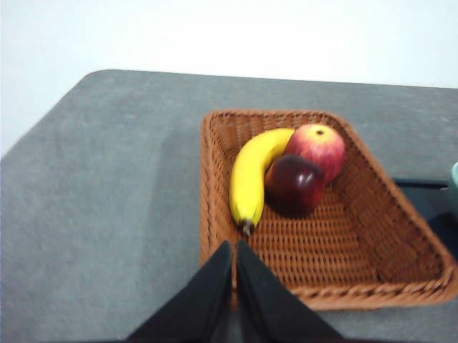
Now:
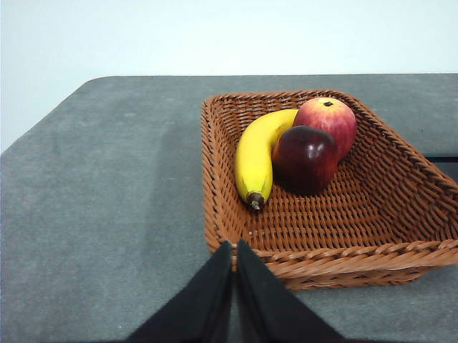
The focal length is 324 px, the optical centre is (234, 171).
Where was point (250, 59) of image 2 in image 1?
[250, 62]
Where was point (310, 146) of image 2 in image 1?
[300, 177]
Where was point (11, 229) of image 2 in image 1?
[19, 237]
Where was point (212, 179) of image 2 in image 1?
[208, 207]
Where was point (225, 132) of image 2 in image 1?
[222, 147]
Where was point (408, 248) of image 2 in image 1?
[377, 290]
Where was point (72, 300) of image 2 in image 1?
[78, 311]
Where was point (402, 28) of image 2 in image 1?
[400, 42]
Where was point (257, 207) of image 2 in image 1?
[248, 233]
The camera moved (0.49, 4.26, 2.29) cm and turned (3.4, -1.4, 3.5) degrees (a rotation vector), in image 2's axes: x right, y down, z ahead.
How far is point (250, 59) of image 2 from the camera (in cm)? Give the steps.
Match in image 1: (250, 62)
Lens distortion: small
Corrected for the turn = (250, 62) rotated by (-3.4, 1.4, -3.5) degrees = (252, 82)
Shift in y = 82 − 59 = 23 px
Pixels from centre = 82 − 171 = -89 px
Depth = (focal length × move down − pixels from centre × move ahead) ÷ shift = (324 × 4.26 − (-89) × 2.29) ÷ 23 = (1380.24 − (-203.81)) ÷ 23 = 1584.05 ÷ 23 = 68.9 cm
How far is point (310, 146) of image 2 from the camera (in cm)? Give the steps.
Match in image 1: (300, 177)
Lens distortion: small
Corrected for the turn = (300, 177) rotated by (-3.4, 1.4, -3.5) degrees = (309, 192)
Shift in y = 192 − 146 = 46 px
Pixels from centre = 192 − 171 = 21 px
Depth = (focal length × move down − pixels from centre × move ahead) ÷ shift = (324 × 4.26 − 21 × 2.29) ÷ 46 = (1380.24 − 48.09) ÷ 46 = 1332.15 ÷ 46 = 29.0 cm
